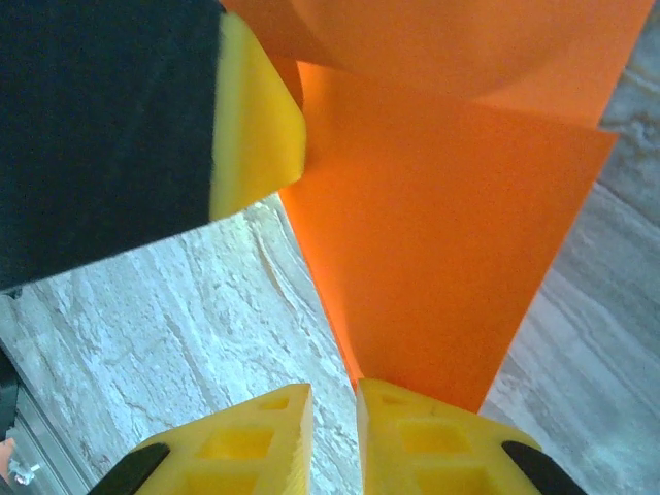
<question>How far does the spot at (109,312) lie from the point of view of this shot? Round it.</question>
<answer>18 centimetres.</answer>
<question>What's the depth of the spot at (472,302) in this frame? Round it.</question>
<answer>9 centimetres.</answer>
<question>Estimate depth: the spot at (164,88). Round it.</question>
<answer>6 centimetres.</answer>
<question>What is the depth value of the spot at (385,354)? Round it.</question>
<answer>10 centimetres.</answer>
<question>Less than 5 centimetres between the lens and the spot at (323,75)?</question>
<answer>No.</answer>
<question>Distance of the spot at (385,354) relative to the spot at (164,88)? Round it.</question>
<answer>7 centimetres.</answer>
